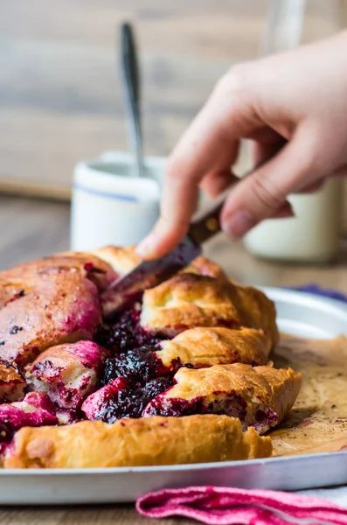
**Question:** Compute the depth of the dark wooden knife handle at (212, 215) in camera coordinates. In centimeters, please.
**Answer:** 71.2 cm

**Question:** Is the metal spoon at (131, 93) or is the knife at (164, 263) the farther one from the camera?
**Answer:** the metal spoon

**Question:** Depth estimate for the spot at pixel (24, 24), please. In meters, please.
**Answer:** 1.274 m

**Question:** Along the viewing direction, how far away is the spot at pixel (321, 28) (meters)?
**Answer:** 0.931 m

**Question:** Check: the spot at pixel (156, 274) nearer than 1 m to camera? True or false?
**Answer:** true

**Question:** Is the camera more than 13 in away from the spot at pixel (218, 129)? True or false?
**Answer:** true

